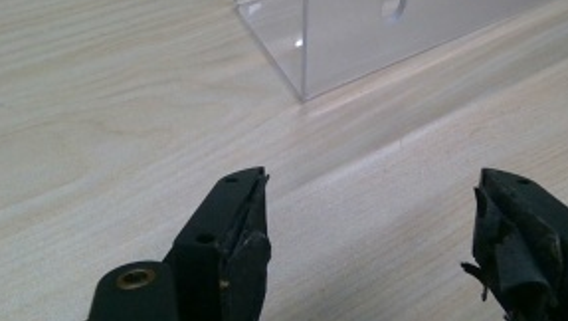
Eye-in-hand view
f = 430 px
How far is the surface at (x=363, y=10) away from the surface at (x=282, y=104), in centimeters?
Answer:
5 cm
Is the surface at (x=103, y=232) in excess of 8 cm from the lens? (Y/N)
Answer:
Y
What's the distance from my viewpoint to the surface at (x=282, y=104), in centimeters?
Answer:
18 cm
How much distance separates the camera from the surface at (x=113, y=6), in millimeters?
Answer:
215 mm
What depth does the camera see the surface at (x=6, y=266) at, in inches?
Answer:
6 in
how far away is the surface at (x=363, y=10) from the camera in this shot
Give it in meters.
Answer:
0.15 m
